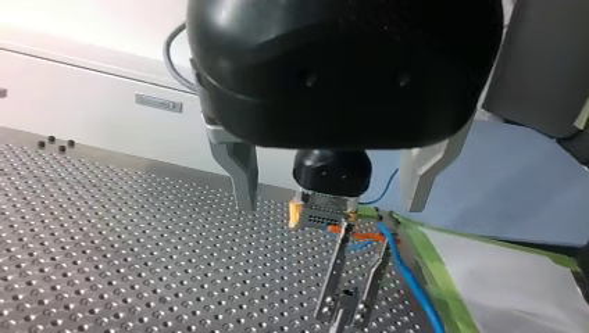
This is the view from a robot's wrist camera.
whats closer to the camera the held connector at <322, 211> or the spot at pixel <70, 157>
the held connector at <322, 211>
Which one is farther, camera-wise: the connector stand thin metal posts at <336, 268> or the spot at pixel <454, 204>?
the spot at pixel <454, 204>
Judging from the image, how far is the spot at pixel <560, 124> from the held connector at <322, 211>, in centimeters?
95.0 cm
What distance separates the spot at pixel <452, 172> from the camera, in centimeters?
90.8 cm
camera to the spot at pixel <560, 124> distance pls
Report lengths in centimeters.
107.7 cm
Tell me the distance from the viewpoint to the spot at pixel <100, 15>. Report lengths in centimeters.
106.2 cm
